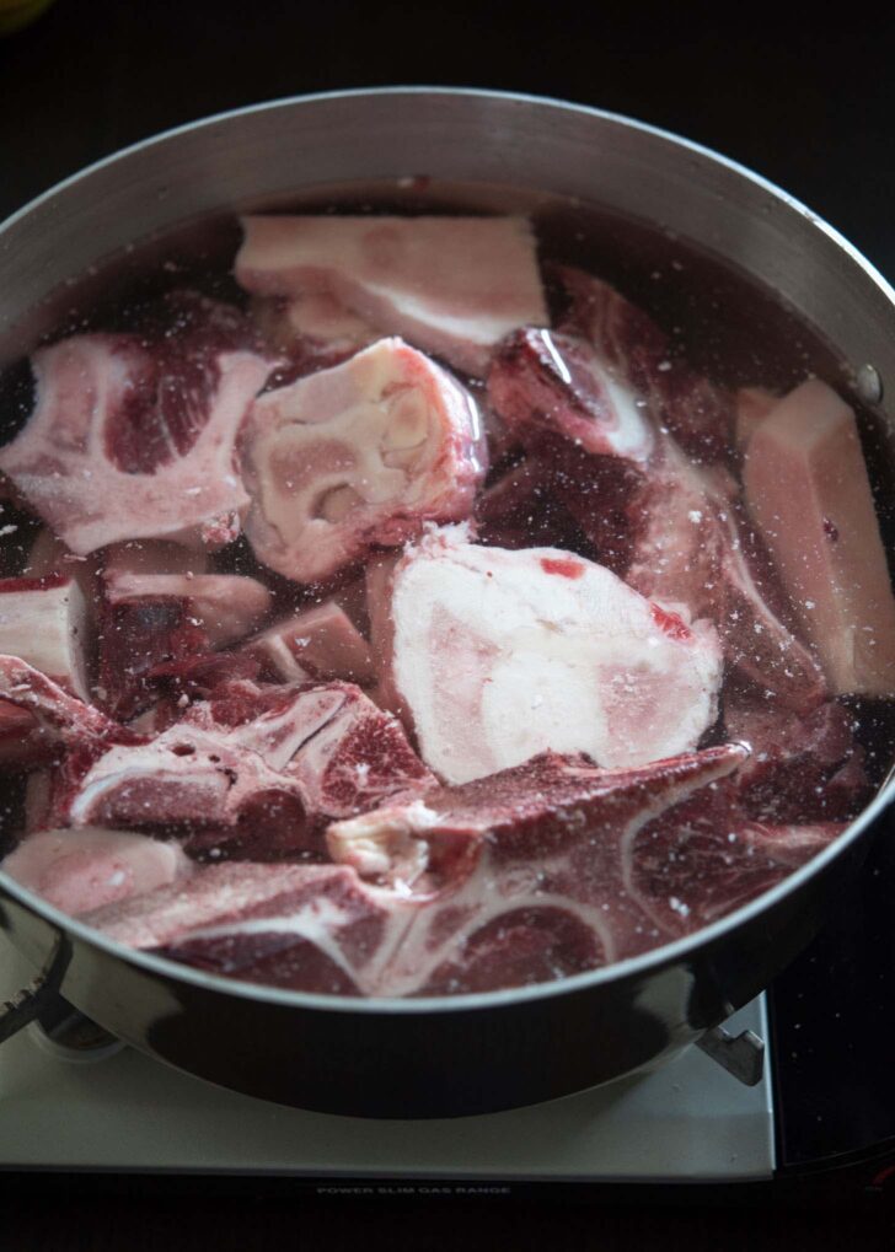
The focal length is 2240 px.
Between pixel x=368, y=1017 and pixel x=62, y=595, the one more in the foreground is pixel x=368, y=1017.
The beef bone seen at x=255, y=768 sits 749 mm from the camera.
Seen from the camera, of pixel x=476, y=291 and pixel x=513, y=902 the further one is pixel x=476, y=291.
